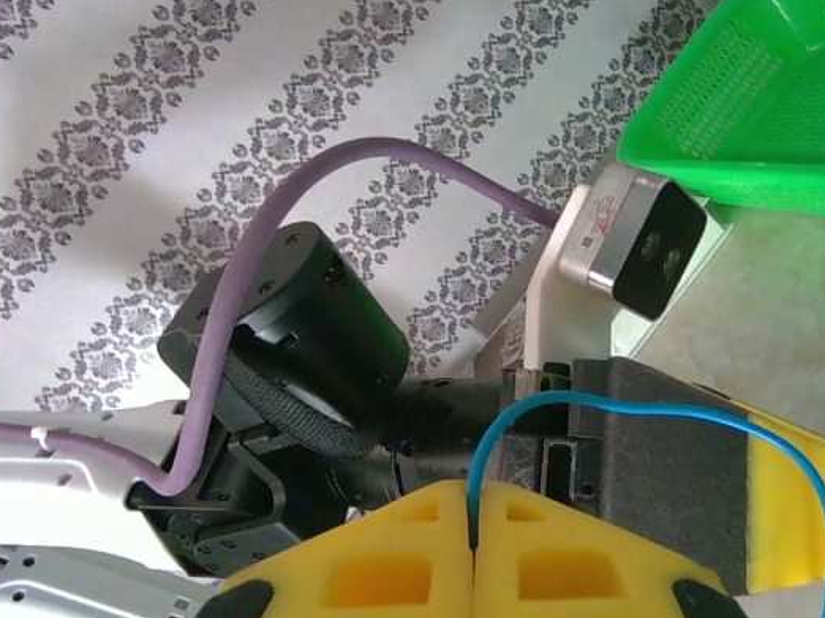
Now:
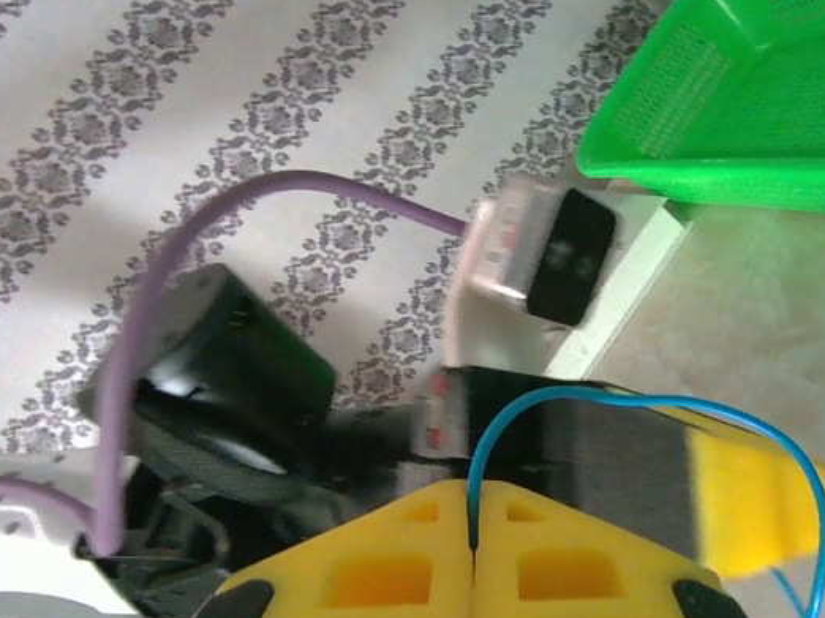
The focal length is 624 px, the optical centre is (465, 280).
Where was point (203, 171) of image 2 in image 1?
[240, 150]
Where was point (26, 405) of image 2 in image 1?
[59, 374]
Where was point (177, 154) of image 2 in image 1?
[216, 132]
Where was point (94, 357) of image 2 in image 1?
[125, 331]
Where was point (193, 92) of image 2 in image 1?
[234, 71]
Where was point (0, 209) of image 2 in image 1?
[42, 180]
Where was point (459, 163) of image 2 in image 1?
[495, 153]
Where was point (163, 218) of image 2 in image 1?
[199, 196]
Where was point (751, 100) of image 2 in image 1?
[799, 102]
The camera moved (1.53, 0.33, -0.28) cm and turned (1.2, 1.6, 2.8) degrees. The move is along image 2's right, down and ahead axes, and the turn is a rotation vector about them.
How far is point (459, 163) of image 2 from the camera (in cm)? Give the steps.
Same point in image 1: (495, 153)
Lens distortion: small
Corrected for the turn = (495, 153) rotated by (-1.2, -1.6, -2.8) degrees = (472, 166)
Parallax in x = 472 − 459 = 13 px
Pixels from centre = 472 − 465 = 7 px
Depth = (focal length × move right − pixels from centre × move ahead) / parallax = (624 × 1.53 − 7 × (-0.28)) / 13 = (954.72 − (-1.96)) / 13 = 956.68 / 13 = 73.6 cm
